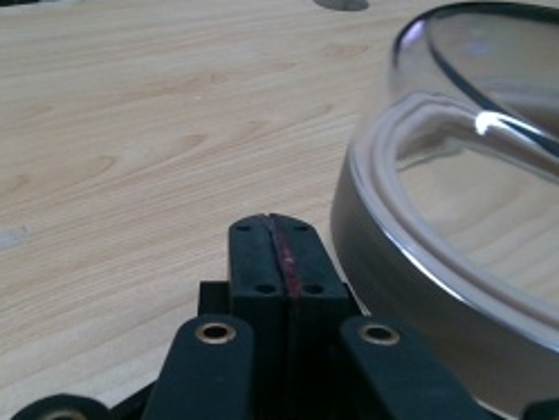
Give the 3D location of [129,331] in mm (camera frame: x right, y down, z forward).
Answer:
(-52, 42, 163)

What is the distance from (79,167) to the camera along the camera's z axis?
0.228m

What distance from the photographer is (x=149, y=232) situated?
0.200 metres

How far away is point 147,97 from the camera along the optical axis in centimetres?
28.5

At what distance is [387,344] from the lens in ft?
0.234

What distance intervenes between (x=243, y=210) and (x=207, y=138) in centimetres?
6.0

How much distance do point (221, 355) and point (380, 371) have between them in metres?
0.021

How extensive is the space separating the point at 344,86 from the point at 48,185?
0.636 ft

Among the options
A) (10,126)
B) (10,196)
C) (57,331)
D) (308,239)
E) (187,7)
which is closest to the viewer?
(308,239)

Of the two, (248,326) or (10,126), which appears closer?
(248,326)

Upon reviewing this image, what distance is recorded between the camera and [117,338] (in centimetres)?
16.0

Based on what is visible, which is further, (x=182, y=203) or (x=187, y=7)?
(x=187, y=7)

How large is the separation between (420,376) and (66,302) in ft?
0.465

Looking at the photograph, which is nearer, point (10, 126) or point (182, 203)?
point (182, 203)

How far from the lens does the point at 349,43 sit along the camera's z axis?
1.232 ft

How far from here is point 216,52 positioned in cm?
34.0

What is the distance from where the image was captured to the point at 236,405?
0.056 meters

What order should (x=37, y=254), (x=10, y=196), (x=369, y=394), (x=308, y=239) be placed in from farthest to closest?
(x=10, y=196), (x=37, y=254), (x=308, y=239), (x=369, y=394)

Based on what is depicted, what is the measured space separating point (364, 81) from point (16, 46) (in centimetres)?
23.7

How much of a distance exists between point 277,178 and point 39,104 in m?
0.146

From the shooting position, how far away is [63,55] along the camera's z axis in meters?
0.315

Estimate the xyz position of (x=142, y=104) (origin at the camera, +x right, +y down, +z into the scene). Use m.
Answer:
(-0.080, -0.061, 0.278)

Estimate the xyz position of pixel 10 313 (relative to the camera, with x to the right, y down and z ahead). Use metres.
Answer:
(-0.095, 0.036, 0.161)
